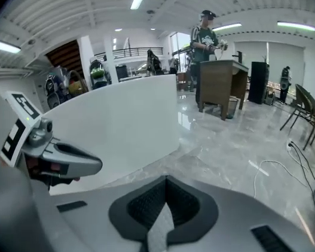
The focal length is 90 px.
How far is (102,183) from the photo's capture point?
527 millimetres

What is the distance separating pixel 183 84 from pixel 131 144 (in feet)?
12.43

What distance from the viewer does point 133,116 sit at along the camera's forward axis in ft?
1.56

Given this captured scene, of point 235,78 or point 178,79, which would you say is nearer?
point 235,78

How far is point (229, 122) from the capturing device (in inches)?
37.80

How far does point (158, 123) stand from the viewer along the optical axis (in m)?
0.56

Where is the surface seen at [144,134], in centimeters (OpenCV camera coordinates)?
(-8.0, 5.1, 54.5)

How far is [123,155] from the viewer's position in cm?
52.5

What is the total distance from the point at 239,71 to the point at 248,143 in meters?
1.26

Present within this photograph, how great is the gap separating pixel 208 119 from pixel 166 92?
34.29 inches

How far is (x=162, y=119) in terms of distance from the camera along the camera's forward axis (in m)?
0.57

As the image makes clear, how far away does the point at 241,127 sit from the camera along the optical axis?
81.5 cm

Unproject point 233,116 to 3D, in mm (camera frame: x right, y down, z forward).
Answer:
(1124, -157, 1068)

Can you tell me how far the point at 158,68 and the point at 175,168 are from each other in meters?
2.79

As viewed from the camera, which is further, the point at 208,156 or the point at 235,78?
the point at 235,78

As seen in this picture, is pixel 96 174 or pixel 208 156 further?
pixel 208 156

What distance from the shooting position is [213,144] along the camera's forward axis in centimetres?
69.9
